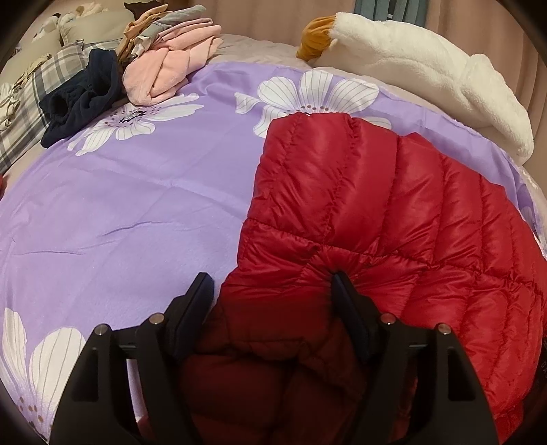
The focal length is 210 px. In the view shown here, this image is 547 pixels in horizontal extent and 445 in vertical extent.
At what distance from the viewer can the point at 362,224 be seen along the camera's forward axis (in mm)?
102

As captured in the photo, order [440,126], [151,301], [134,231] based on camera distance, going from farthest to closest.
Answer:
[440,126]
[134,231]
[151,301]

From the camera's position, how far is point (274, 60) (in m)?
0.326

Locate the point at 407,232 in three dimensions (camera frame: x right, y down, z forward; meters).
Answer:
(0.072, 0.005, 0.098)

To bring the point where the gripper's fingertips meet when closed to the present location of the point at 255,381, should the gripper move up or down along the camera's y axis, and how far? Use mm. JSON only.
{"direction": "down", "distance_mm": 35}

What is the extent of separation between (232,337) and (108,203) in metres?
0.146

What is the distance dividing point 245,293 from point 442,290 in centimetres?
10.7

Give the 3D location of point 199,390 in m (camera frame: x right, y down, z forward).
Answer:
(-0.033, 0.073, 0.067)

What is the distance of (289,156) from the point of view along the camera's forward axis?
0.110 m

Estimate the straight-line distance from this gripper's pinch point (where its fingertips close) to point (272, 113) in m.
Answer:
0.191

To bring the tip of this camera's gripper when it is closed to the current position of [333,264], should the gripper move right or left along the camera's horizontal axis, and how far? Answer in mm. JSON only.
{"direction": "right", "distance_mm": 31}

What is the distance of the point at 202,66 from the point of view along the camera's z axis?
1.085 ft

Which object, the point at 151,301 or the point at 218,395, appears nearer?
the point at 218,395

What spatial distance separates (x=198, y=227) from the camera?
0.128m

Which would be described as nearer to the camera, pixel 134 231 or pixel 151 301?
pixel 151 301

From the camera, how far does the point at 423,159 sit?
0.341 ft

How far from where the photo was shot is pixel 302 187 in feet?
0.344

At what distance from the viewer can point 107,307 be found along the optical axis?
0.277 feet

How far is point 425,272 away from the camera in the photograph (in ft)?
0.306

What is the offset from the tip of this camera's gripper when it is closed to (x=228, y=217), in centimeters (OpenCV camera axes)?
(-2.9, -3.9, 0.5)

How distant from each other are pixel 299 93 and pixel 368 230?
0.268m

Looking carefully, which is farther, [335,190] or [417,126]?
[417,126]

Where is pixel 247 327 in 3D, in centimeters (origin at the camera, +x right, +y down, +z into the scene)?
(-1.2, 4.8, 8.9)

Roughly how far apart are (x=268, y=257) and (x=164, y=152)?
0.533ft

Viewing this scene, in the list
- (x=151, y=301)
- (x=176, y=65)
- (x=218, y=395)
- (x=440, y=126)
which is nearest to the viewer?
(x=218, y=395)

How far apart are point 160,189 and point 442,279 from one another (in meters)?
0.202

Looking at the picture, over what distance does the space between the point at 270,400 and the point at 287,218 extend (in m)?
0.088
